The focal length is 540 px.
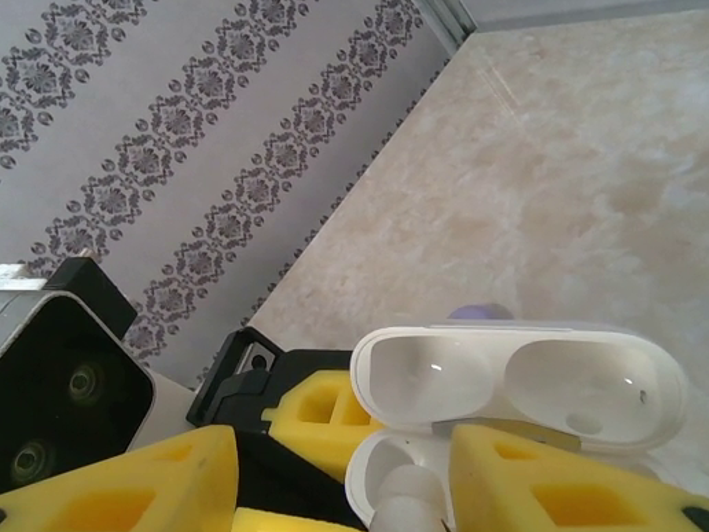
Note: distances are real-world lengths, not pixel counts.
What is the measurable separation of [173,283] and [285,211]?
0.570 ft

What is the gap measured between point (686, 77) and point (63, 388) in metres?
0.502

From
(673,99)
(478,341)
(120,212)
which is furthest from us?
(120,212)

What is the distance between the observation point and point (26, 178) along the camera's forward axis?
0.565 m

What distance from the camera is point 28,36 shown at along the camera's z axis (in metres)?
0.528

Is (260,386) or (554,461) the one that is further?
(260,386)

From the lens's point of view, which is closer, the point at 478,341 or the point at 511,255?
the point at 478,341

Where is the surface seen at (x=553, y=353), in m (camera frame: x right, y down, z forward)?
(0.036, 0.016, 0.098)

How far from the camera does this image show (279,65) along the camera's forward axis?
67.0 centimetres

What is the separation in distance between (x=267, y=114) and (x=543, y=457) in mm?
656

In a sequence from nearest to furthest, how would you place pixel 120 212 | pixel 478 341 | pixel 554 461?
pixel 554 461 → pixel 478 341 → pixel 120 212

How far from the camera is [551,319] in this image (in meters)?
0.397

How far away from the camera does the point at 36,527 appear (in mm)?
61

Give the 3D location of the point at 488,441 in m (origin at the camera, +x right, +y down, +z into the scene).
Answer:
(0.020, 0.027, 0.083)

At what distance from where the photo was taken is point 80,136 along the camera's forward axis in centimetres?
57.9

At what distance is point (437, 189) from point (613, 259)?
220 millimetres

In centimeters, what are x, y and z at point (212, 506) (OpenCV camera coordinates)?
(-2.1, 3.5, 8.0)

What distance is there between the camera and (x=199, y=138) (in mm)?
645

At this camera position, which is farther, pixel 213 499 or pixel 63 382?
pixel 63 382

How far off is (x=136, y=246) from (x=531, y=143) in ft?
1.510

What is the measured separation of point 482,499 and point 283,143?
0.665 metres

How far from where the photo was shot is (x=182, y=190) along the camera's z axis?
65.3 cm

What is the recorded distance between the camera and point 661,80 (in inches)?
17.92
